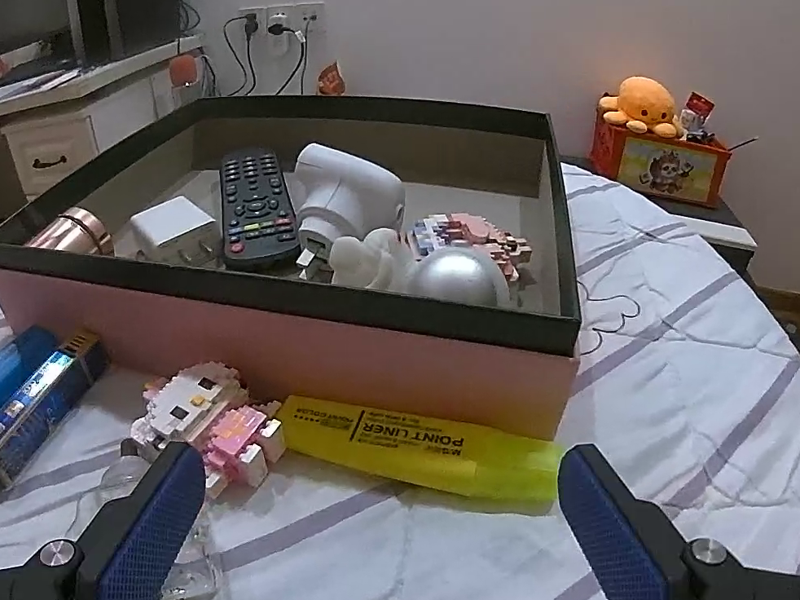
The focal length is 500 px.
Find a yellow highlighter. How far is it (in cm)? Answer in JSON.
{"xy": [444, 455], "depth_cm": 15.5}
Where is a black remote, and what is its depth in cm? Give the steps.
Location: (258, 223)
Edge pixels: (221, 214), (290, 201)
Span in pixels = √((290 − 221)² + (214 − 201)²) = 70 px
True span ≈ 4.1 cm
Depth = focal length × true span / span in pixels = 500 × 4.1 / 70 = 29.3 cm
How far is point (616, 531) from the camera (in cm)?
8.0
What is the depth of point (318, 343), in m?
0.16
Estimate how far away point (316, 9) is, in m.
1.12
